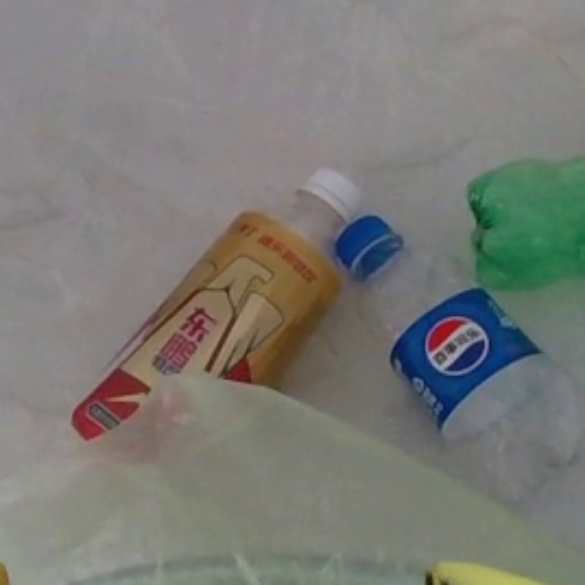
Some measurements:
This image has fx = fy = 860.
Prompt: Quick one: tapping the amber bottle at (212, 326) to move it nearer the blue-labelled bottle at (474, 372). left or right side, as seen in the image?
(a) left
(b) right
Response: (a)

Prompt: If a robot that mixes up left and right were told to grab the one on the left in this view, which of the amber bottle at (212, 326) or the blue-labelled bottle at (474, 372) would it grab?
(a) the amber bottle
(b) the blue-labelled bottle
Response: (b)

